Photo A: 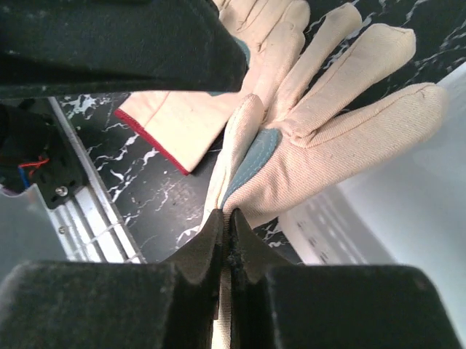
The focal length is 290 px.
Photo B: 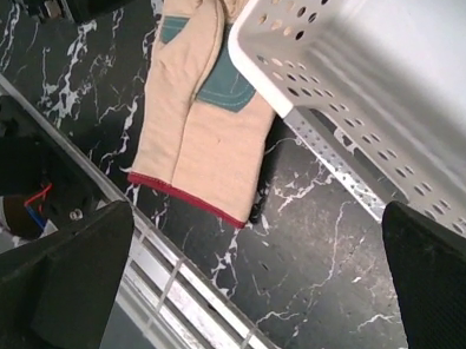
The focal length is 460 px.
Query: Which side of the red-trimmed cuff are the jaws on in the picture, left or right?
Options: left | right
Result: right
